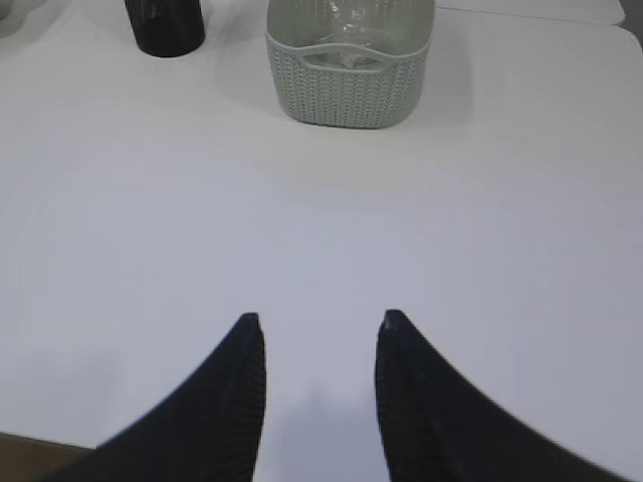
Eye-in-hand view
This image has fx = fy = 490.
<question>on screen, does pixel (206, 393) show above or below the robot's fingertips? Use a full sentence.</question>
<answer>In the image, pixel (206, 393) is below the robot's fingertips.</answer>
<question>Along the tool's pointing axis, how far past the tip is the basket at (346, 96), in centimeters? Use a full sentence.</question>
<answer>Looking down the gripper's axis, the fingertips are behind the basket by 36.1 cm.</answer>
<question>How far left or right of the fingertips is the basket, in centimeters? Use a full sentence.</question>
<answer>Taken left-right from the claw, the basket is located 3.2 cm to the right.</answer>
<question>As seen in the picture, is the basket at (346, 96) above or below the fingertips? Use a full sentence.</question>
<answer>The basket at (346, 96) appears above the fingertips in the picture.</answer>
